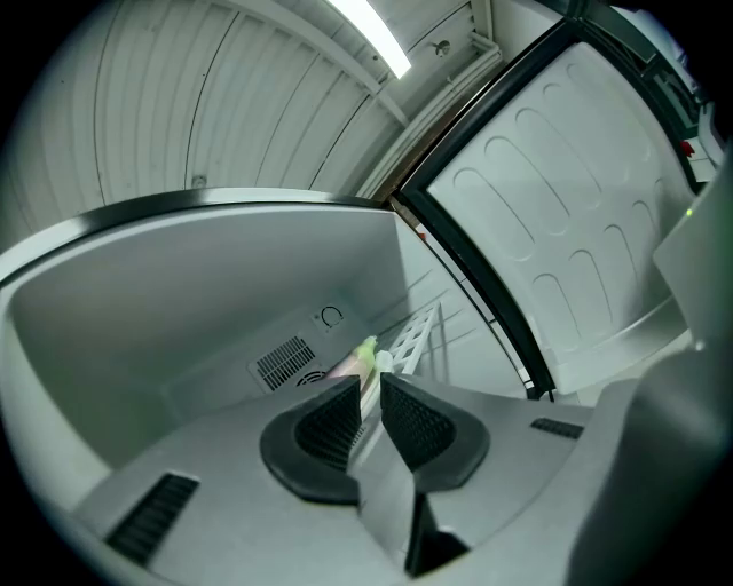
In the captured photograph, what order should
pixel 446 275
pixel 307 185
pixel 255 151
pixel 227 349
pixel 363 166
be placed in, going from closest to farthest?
pixel 227 349, pixel 446 275, pixel 255 151, pixel 307 185, pixel 363 166

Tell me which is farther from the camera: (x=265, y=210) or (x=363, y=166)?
(x=363, y=166)

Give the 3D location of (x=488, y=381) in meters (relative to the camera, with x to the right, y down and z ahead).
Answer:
(0.222, 0.170, 0.259)

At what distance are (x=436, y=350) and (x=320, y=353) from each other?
0.209 m

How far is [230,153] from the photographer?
1050 mm

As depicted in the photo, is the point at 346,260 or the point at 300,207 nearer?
the point at 300,207

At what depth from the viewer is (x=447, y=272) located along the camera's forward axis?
247 mm

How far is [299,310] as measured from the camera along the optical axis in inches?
11.02

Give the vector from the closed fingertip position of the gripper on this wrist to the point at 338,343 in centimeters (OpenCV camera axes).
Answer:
(-6.1, 4.5, 19.3)

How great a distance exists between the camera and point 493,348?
24.1 cm

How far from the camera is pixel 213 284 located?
10.5 centimetres

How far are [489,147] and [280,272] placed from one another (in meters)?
0.291

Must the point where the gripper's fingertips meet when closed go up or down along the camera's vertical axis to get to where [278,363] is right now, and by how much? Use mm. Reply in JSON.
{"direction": "down", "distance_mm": 53}

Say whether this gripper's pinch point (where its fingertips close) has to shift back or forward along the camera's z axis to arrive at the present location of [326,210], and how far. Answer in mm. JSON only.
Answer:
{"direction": "forward", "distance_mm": 31}

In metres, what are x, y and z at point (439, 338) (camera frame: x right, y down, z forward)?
(0.126, 0.086, 0.288)

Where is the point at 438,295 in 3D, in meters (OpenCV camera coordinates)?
(0.112, 0.010, 0.265)

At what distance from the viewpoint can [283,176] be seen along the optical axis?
171.0cm

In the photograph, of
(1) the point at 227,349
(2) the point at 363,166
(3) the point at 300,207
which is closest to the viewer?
(3) the point at 300,207

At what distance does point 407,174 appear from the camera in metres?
0.223

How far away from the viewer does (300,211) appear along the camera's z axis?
0.396 ft

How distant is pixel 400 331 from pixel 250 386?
0.238 metres

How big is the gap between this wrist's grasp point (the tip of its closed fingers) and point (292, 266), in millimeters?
130

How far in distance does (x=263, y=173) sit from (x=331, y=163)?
931 mm

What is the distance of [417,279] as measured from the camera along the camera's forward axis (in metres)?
0.274

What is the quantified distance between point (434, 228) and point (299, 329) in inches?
10.36

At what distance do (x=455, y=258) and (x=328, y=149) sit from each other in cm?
236.3

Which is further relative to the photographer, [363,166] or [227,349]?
[363,166]
